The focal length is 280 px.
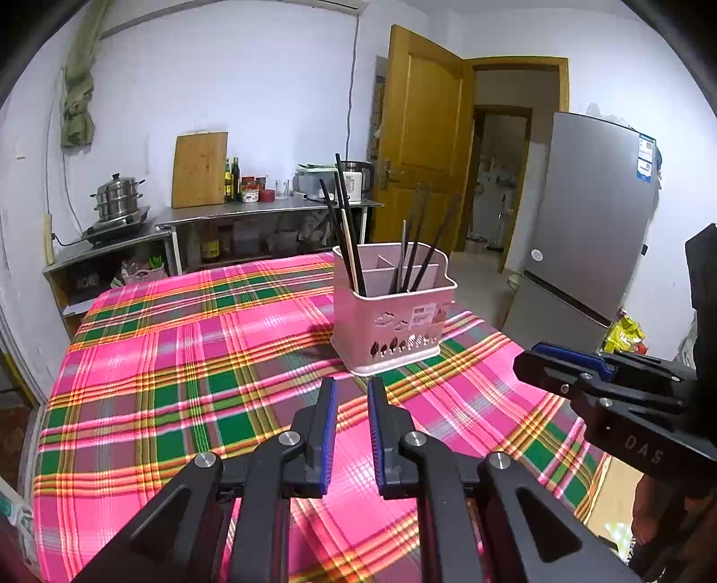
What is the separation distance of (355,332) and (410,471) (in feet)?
0.858

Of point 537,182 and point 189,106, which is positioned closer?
point 189,106

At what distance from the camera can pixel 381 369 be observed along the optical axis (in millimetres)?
360

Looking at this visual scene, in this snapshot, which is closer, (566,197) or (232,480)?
(232,480)

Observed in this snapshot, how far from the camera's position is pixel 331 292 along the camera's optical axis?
1.773 feet

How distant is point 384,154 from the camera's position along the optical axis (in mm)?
1449

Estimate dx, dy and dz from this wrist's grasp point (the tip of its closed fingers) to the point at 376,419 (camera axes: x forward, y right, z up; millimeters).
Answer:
(-39, 7, -2)

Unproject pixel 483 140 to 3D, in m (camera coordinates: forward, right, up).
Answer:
(2.798, 1.667, 2.269)

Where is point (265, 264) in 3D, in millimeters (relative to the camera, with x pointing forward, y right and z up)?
(647, -222, 120)

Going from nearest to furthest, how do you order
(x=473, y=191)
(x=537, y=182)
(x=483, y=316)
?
1. (x=483, y=316)
2. (x=537, y=182)
3. (x=473, y=191)

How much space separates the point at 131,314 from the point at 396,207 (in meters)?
1.589

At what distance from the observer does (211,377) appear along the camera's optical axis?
1.031 feet

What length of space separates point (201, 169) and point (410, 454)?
1.696m

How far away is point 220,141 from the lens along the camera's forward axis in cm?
120.5

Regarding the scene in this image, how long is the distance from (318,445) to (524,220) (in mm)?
3238

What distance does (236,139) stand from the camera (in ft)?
4.213

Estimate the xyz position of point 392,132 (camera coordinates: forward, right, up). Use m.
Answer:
(1.388, 0.219, 1.091)

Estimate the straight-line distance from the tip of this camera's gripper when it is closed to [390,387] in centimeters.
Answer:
21.7

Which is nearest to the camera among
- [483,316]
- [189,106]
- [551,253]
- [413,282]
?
[413,282]

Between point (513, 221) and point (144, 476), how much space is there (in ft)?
11.122

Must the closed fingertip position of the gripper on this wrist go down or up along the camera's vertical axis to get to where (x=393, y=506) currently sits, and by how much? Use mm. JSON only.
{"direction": "down", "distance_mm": 138}

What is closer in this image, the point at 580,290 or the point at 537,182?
the point at 580,290

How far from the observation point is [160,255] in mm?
1036

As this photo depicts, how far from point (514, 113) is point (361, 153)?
7.005 ft

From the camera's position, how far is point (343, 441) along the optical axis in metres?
0.262

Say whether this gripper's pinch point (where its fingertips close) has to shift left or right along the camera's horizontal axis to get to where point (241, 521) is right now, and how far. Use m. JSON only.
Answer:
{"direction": "left", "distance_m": 0.026}

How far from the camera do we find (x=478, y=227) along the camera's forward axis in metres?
3.526
